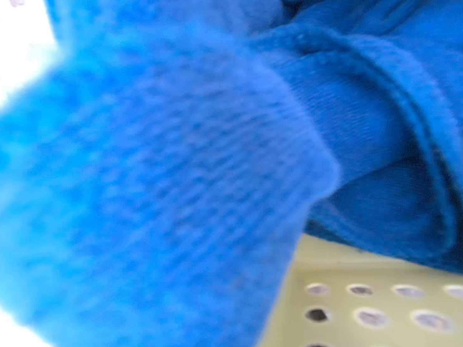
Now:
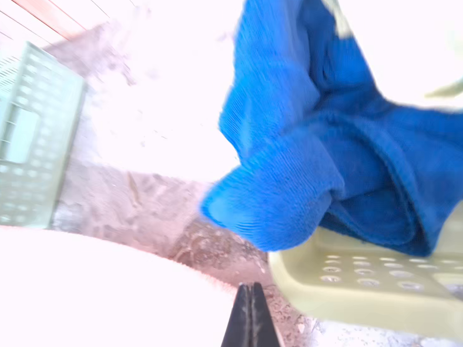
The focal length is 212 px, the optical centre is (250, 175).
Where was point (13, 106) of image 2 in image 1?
out of view
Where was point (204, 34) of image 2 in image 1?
out of view
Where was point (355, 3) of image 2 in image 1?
out of view
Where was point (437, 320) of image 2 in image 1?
out of view
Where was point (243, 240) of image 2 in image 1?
hidden
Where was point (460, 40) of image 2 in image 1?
out of view
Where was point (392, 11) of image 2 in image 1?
out of view
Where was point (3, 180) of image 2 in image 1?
out of view
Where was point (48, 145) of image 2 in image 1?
out of view
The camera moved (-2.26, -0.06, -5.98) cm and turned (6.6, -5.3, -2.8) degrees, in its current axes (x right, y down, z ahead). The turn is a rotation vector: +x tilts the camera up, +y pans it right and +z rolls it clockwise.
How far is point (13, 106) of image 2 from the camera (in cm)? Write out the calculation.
Match in image 1: out of view, so can't triangulate
Depth ≈ 27.7 cm
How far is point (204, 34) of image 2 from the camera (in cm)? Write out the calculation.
Match in image 1: out of view, so can't triangulate
Depth ≈ 26.0 cm
